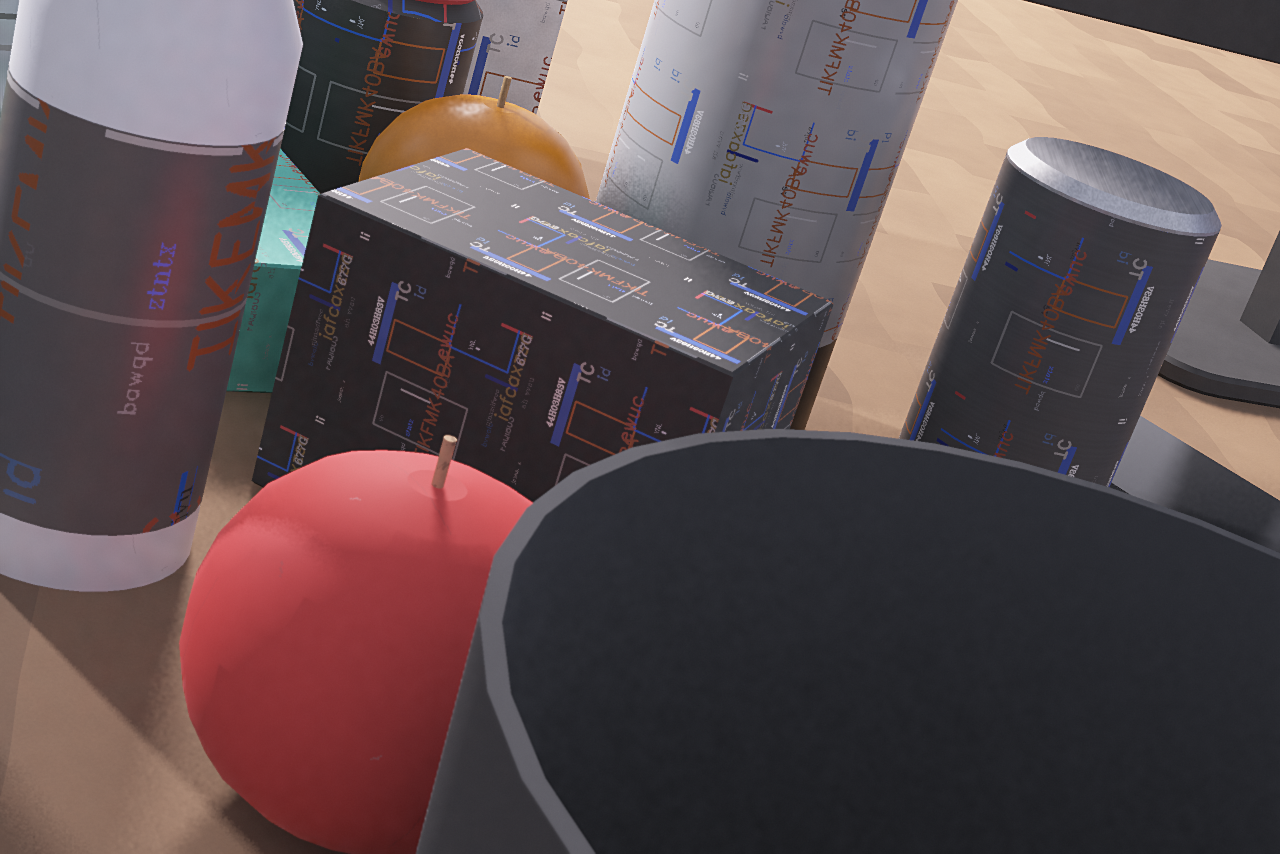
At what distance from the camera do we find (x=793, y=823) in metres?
0.385

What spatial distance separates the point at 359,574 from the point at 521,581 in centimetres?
7.5

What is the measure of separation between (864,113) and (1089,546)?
23.8cm

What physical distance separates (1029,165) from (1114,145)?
70.2 cm

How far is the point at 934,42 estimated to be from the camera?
0.579 m

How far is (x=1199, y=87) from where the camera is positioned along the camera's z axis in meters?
1.529

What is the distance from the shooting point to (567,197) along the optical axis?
53.5 centimetres

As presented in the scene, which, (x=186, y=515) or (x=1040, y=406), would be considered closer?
(x=186, y=515)

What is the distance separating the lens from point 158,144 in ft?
1.316

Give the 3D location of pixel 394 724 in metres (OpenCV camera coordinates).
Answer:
(-0.044, 0.053, 0.349)

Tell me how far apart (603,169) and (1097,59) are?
0.764m

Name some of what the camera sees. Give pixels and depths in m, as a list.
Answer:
- box (521, 330): 0.469 m

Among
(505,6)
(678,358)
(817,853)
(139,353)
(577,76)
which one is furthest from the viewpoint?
(577,76)

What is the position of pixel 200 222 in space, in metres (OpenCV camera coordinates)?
(-0.093, -0.043, 0.414)

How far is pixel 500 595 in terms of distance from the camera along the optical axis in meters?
0.262

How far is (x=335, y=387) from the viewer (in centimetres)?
49.5

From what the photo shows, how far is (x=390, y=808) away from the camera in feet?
1.170

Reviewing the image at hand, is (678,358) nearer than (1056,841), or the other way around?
(1056,841)
